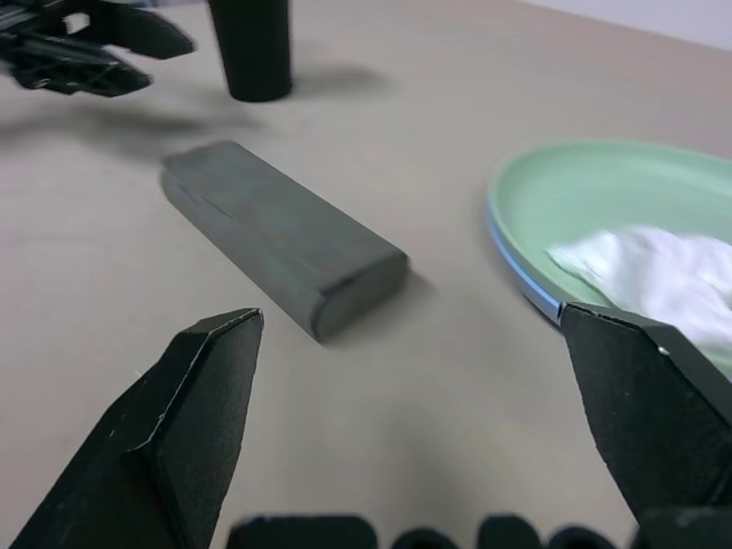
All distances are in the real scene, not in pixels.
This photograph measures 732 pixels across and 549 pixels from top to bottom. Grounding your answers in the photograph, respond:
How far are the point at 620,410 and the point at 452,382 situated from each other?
0.105 metres

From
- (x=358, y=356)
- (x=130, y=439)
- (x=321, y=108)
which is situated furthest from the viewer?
(x=321, y=108)

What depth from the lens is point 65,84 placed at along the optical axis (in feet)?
0.936

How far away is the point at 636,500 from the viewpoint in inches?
2.91

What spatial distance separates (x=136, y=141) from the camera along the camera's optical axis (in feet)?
1.080

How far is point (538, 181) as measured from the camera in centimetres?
26.6

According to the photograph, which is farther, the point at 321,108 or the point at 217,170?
the point at 321,108

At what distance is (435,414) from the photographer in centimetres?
17.0

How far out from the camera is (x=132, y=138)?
330 millimetres

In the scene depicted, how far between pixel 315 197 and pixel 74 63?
177 millimetres

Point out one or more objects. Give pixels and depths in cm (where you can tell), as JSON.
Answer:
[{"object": "plates", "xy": [595, 195]}, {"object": "case", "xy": [276, 235], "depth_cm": 21.2}]

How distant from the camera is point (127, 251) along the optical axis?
0.239 m

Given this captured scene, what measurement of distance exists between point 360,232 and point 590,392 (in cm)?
13.6

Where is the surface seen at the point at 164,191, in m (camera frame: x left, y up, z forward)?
(0.112, 0.047, 0.256)

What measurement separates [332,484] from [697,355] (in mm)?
114

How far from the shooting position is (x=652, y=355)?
0.235 ft

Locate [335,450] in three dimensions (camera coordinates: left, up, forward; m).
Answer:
(0.009, -0.061, 0.157)

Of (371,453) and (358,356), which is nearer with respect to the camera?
(371,453)
